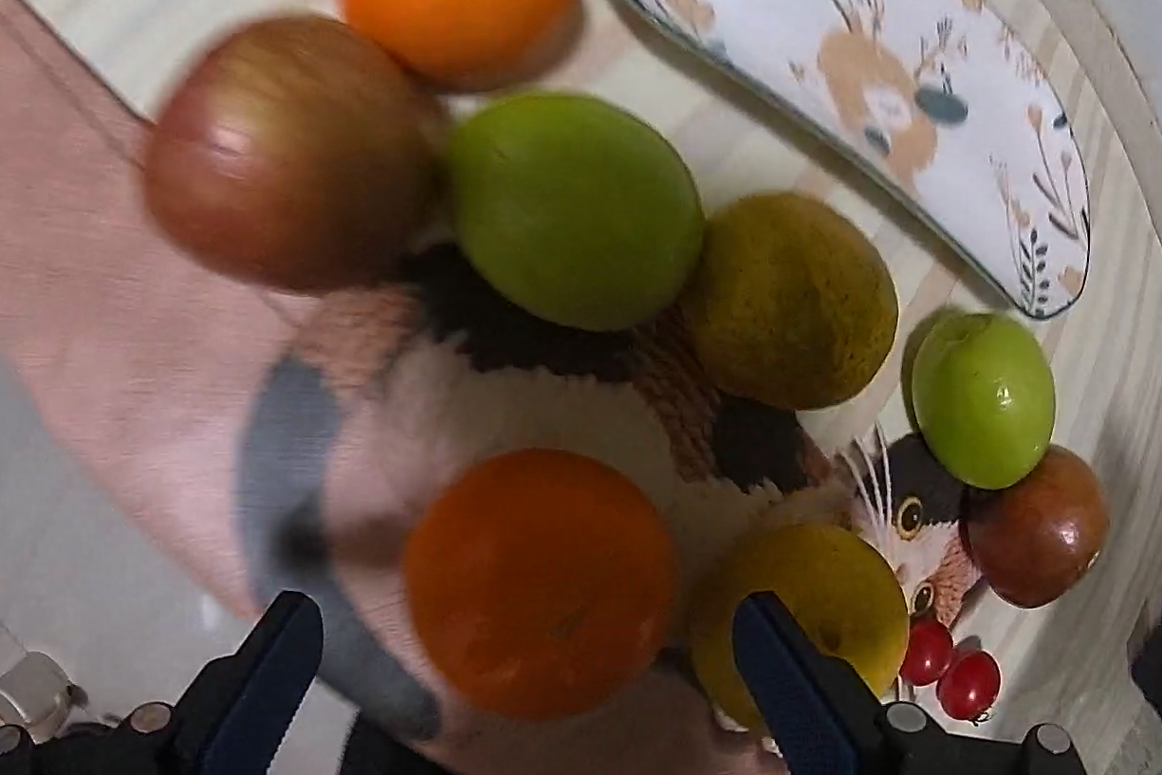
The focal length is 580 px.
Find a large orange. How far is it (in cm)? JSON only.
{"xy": [539, 571], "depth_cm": 11.1}
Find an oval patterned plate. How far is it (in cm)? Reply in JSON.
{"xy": [850, 27], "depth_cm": 14.5}
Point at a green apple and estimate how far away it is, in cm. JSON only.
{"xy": [576, 208], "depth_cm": 10.3}
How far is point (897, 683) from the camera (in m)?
0.174
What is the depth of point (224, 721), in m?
0.066
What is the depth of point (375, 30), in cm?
10.9
